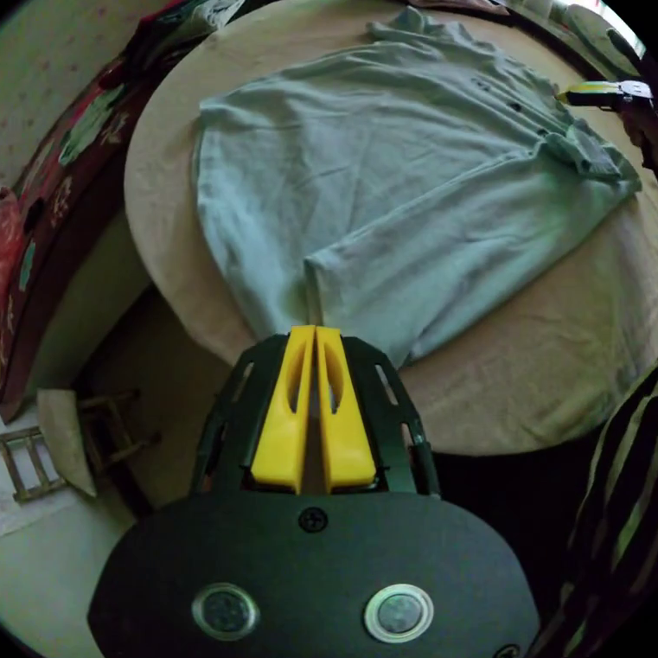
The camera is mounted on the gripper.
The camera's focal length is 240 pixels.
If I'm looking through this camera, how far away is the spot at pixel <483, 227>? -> 18.2cm.
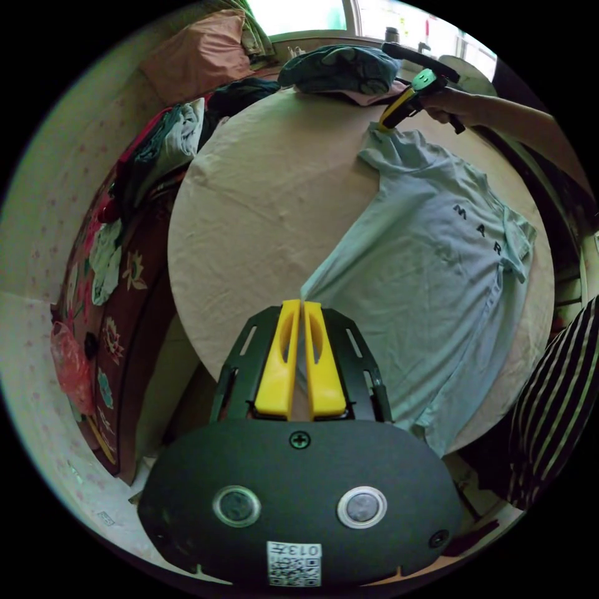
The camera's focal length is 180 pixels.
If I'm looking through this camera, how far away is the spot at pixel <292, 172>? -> 28.1cm.
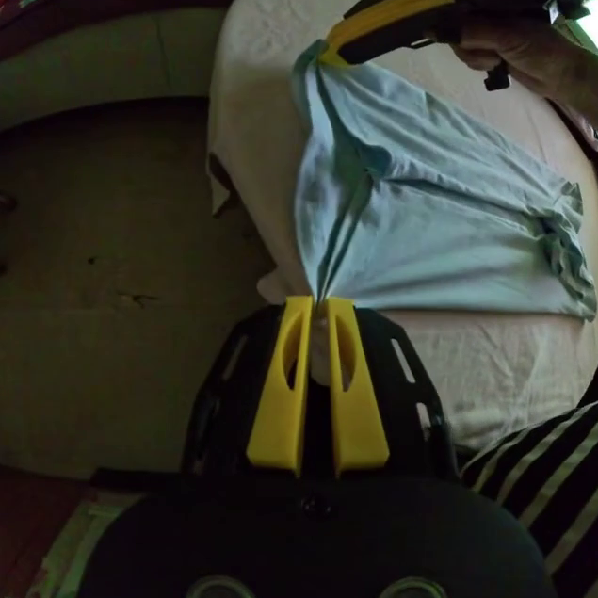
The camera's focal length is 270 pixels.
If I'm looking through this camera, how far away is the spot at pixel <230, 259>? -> 104.1cm.
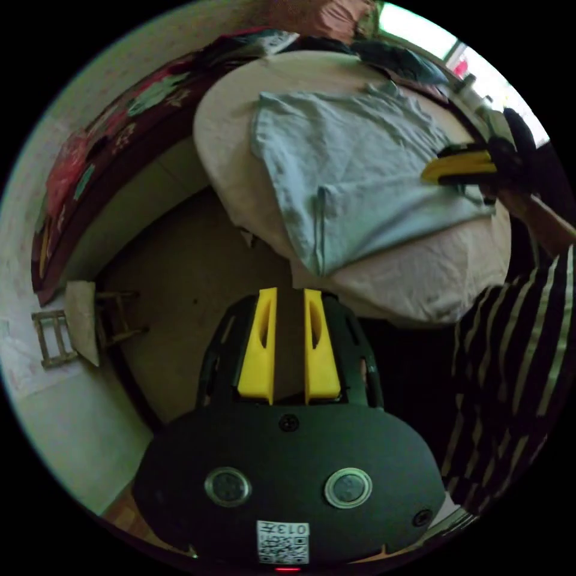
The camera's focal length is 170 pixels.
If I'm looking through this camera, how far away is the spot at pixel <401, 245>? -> 23.6cm.
